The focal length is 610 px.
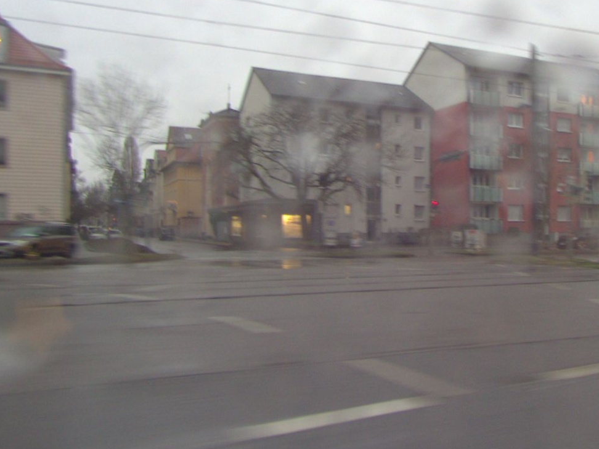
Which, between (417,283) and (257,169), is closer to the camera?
(417,283)

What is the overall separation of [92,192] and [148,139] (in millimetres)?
36545

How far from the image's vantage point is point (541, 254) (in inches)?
809

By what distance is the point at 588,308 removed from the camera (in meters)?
9.13

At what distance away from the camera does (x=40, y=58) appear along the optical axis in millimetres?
36773

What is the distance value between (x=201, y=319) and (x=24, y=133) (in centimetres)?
3189

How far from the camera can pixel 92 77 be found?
97.1ft

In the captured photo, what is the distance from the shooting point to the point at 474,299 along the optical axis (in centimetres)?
998

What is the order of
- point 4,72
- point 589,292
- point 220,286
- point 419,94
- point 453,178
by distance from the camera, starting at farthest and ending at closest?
point 419,94, point 453,178, point 4,72, point 220,286, point 589,292

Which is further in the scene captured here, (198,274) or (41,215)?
(41,215)

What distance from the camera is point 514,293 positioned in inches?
427

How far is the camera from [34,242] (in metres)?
26.7

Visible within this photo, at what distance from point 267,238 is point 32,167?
18608 mm

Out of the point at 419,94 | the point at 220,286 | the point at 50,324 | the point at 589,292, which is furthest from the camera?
the point at 419,94

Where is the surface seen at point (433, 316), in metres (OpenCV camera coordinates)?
(1.90, 1.26, 8.42)

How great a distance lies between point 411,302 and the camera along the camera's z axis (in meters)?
9.87

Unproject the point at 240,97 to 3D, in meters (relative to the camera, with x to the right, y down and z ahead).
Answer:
(-5.28, -11.39, 57.59)

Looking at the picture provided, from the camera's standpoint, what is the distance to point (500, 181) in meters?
50.5

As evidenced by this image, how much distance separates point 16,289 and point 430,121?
46.4 meters

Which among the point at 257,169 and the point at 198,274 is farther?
the point at 257,169

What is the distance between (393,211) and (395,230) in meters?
1.71

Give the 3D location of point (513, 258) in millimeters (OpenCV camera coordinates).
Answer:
(7441, 1161, 20362)

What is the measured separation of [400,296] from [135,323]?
14.8ft
